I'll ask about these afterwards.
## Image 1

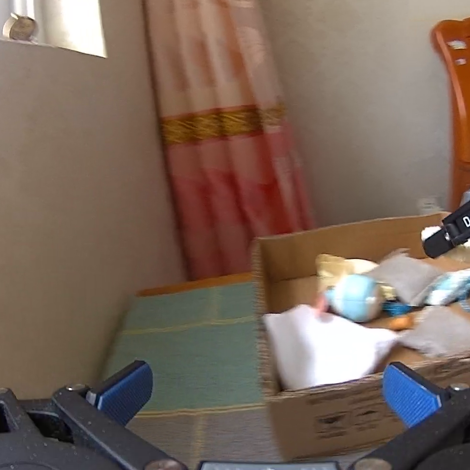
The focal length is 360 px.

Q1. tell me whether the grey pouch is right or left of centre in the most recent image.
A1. right

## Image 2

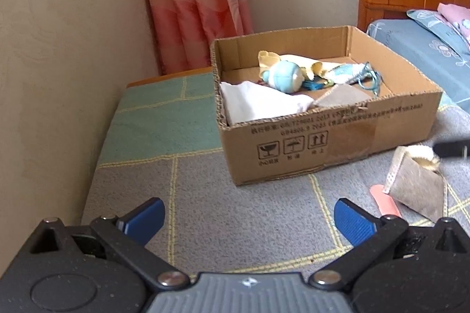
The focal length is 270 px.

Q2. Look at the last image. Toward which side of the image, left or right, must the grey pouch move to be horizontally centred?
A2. left

